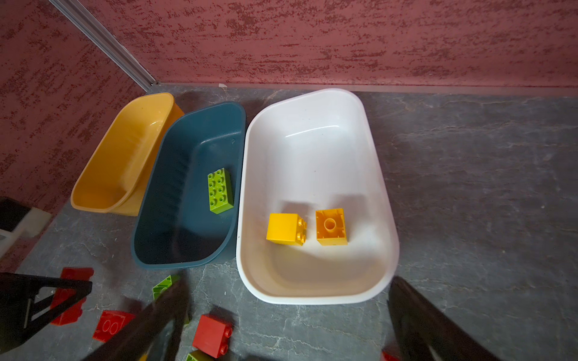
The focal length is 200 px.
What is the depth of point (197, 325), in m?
0.270
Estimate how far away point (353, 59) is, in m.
0.340
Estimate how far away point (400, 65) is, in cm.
32.1
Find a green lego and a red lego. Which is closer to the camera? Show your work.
Green lego: at (219, 178), depth ≈ 33.1 cm
Red lego: at (213, 332), depth ≈ 24.5 cm
Depths: 24.5 < 33.1
Closer to the camera: red lego
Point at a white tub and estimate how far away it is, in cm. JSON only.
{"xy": [312, 168], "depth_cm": 31.1}
